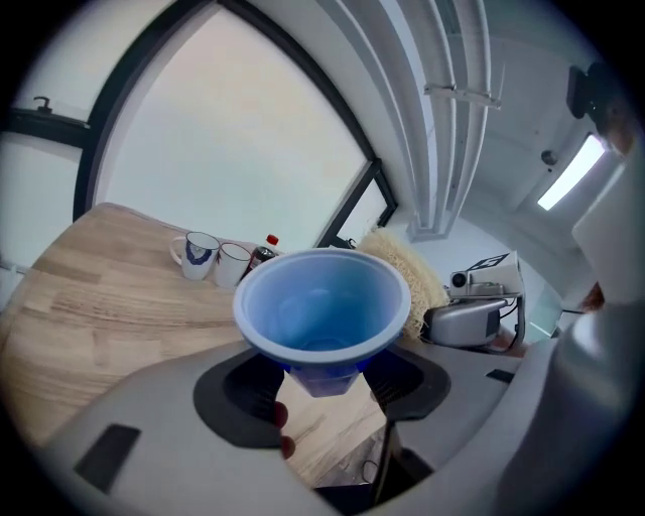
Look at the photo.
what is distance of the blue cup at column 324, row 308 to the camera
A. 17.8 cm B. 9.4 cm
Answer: B
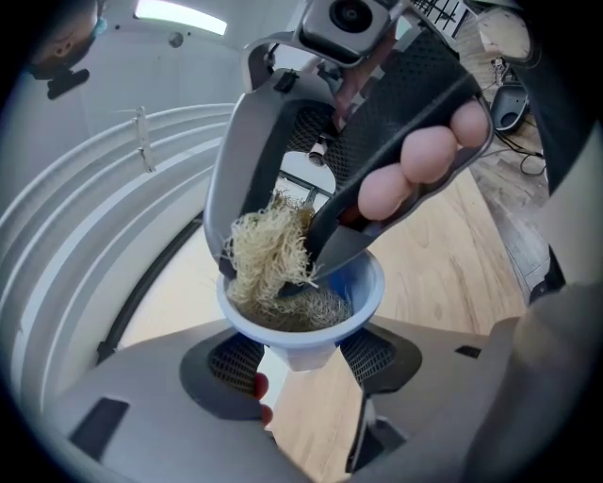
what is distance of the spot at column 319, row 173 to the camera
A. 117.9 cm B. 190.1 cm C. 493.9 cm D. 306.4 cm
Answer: B
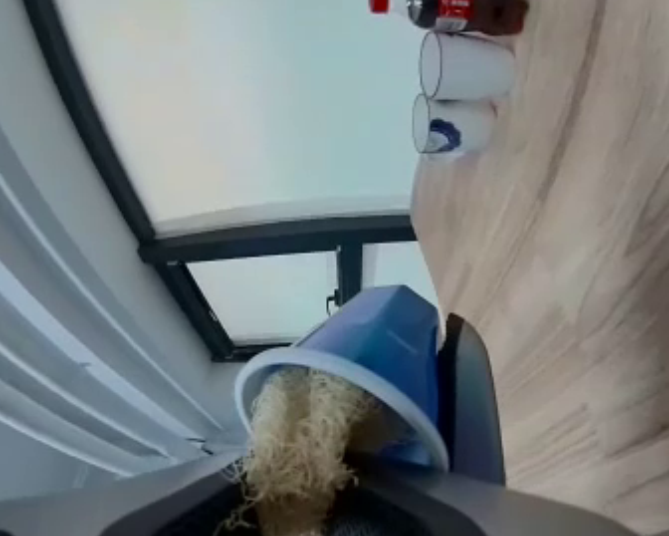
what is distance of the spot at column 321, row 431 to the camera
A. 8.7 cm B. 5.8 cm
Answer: A
